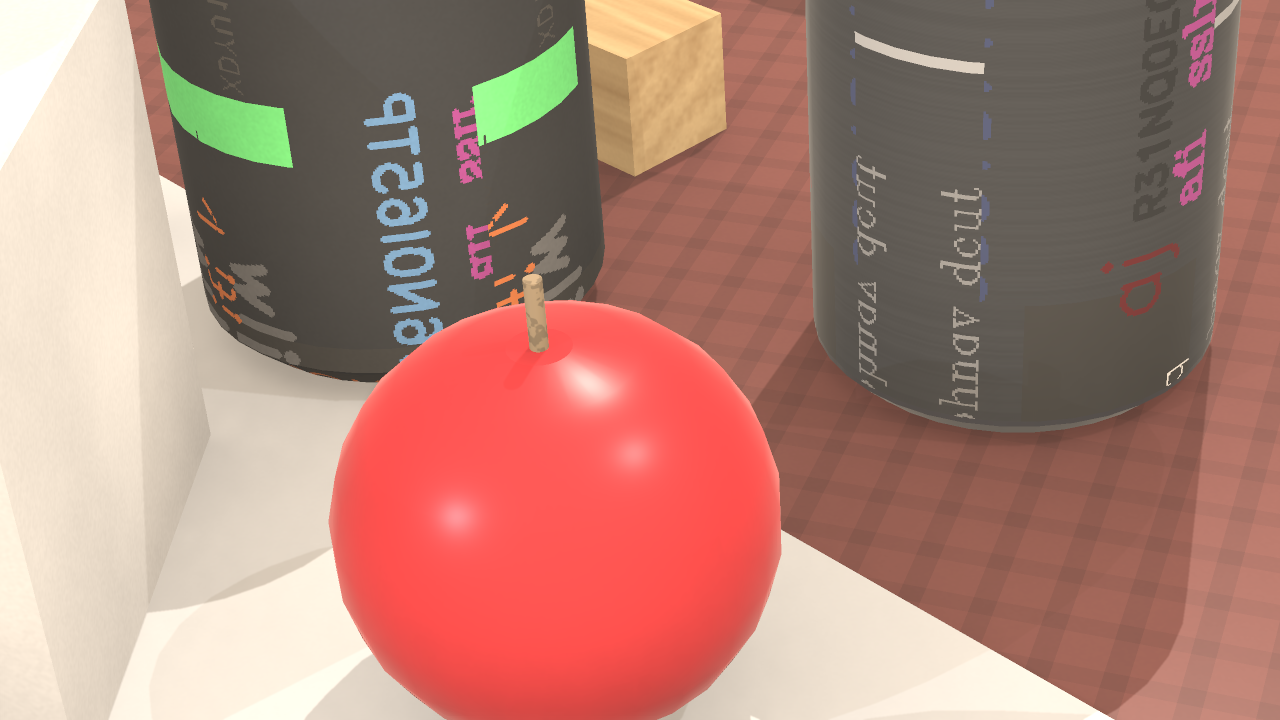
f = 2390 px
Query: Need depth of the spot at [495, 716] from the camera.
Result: ~30.4 centimetres
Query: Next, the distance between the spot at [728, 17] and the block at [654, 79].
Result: ~6.7 centimetres
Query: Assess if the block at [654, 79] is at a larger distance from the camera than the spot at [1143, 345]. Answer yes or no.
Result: yes
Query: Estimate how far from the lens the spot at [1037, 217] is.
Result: ~35.2 centimetres
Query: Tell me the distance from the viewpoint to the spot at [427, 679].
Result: ~30.4 centimetres
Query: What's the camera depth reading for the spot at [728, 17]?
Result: ~51.0 centimetres
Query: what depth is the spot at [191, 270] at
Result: ~43.5 centimetres
